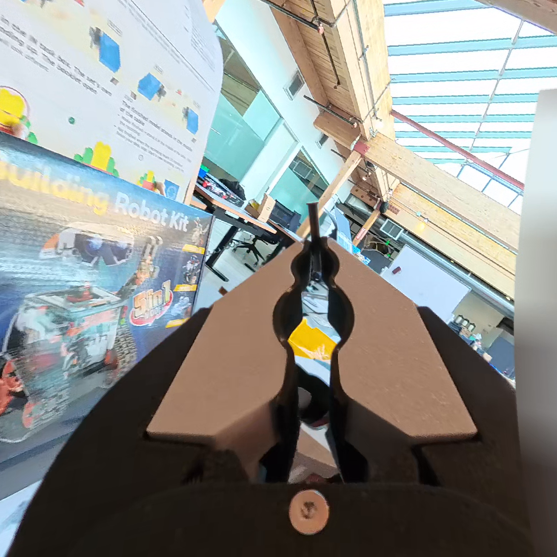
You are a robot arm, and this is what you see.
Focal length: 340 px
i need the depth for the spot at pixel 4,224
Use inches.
9.3

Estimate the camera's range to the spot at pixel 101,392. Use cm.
34.1

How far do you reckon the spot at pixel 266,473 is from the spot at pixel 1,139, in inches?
10.1

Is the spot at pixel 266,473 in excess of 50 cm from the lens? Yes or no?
no

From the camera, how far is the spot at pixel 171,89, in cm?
41.9

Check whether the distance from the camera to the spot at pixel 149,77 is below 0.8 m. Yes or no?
yes

